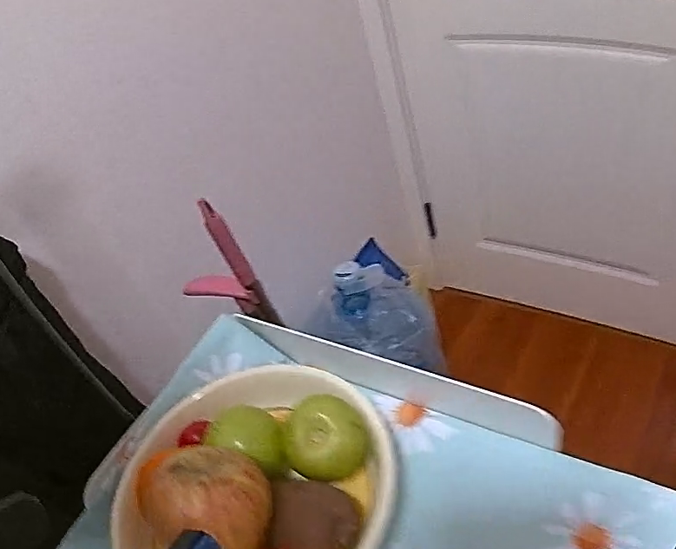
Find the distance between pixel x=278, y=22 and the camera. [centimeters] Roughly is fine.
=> 97 cm
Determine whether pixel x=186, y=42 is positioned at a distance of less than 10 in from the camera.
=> no
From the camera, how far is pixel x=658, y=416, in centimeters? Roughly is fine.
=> 103 cm
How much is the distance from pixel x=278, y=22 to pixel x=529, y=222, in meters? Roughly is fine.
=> 0.75 m
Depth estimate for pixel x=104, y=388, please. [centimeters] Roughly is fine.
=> 61 cm
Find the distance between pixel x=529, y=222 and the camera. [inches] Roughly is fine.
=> 49 in
